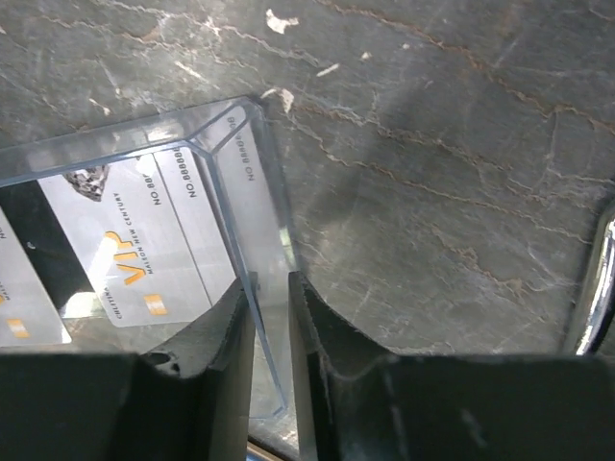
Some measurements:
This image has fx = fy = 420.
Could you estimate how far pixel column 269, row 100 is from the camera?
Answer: About 14.9 cm from the camera.
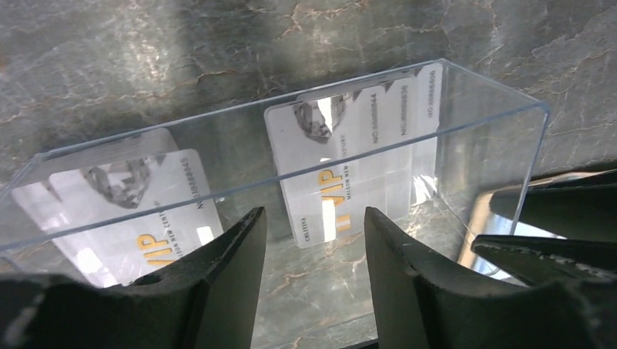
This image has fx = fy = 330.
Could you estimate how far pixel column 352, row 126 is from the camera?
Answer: About 15.9 cm from the camera.
